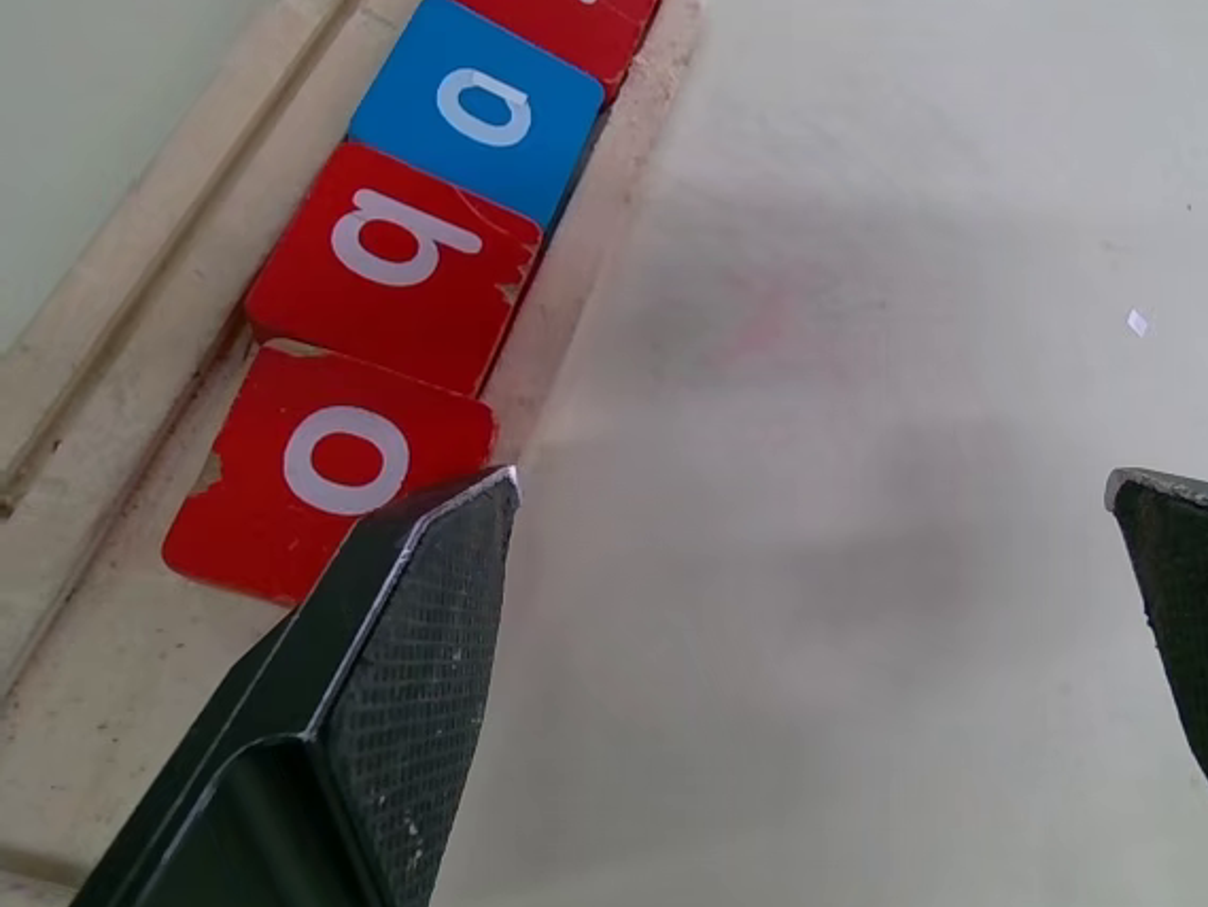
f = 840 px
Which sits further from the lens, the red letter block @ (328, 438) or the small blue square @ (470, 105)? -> small blue square
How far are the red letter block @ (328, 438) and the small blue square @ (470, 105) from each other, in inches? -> 2.3
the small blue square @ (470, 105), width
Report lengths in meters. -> 0.031
